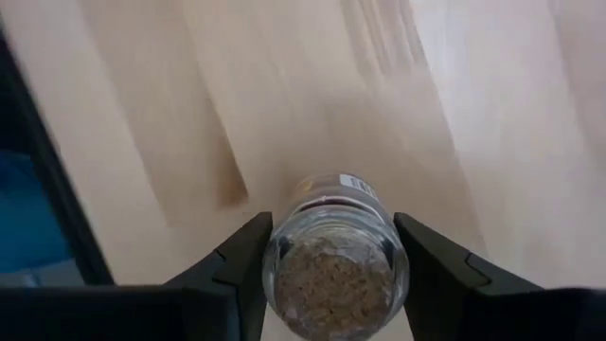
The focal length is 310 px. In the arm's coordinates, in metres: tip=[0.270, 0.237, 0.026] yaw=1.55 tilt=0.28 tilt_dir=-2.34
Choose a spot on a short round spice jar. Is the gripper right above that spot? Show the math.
Short round spice jar: at (333, 258)
Going straight down, the gripper lands at: (333, 224)
Error right in the picture ≈ 0.004 m
Error up in the picture ≈ 0.004 m
Picture right, in the arm's axes = (cos(yaw), sin(yaw)) = (cos(1.55), sin(1.55)) = (0.021, 1.000)
Picture up, in the arm's axes = (-sin(yaw), cos(yaw)) = (-1.000, 0.021)
Move = error right × picture right + error up × picture up = 0.004 × (0.021, 1.000) + 0.004 × (-1.000, 0.021) = (-0.004, 0.004) m
Target = tip + move = (0.270, 0.237) + (-0.004, 0.004) = (0.266, 0.241) m
Length of the move = √((-0.004)² + 0.004²) = 0.006 m
Lined up (within 0.02 m)? 0.006 < 0.02, so yes
